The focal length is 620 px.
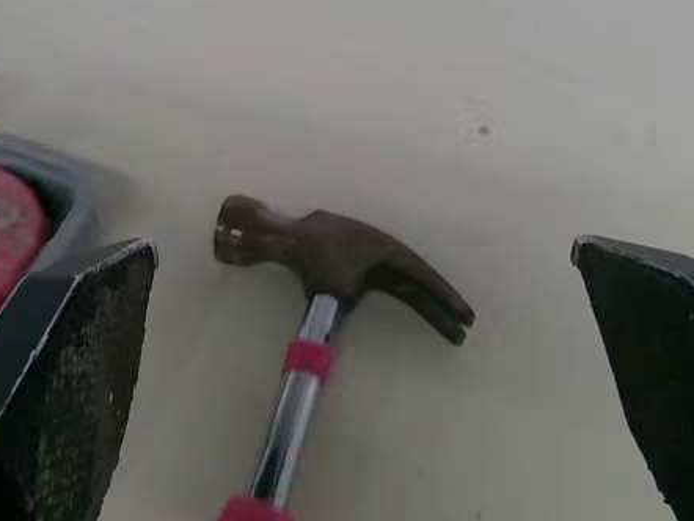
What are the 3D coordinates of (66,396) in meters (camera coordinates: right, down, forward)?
(-0.030, 0.015, 0.065)

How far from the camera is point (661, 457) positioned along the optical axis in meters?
0.08

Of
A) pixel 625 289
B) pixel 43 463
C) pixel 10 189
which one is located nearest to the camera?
pixel 43 463

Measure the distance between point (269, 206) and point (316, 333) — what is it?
4.6 cm

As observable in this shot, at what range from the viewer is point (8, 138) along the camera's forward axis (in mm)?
189

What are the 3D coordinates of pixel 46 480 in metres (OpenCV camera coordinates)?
(-0.031, 0.022, 0.061)

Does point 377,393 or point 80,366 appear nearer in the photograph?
point 80,366

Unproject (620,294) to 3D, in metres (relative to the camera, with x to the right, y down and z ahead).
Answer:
(0.039, 0.005, 0.091)

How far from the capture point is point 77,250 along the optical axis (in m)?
0.16

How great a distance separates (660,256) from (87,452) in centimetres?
7.8

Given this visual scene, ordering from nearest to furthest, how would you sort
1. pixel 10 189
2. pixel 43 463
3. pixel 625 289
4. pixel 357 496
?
pixel 43 463, pixel 625 289, pixel 357 496, pixel 10 189

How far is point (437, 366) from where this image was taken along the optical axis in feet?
0.52

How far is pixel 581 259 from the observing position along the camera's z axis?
0.10m

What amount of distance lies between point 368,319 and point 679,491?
0.10 metres

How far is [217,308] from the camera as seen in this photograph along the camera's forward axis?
0.16m

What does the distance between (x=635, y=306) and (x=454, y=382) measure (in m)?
0.07

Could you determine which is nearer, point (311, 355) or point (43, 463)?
point (43, 463)

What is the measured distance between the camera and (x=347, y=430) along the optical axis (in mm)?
149

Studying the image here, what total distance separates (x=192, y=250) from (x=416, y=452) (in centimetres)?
8.1

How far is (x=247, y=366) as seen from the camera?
0.15 m

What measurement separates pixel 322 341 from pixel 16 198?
9.2 cm

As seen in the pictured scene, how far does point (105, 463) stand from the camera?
7.6 cm

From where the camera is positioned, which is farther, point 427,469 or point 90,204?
point 90,204
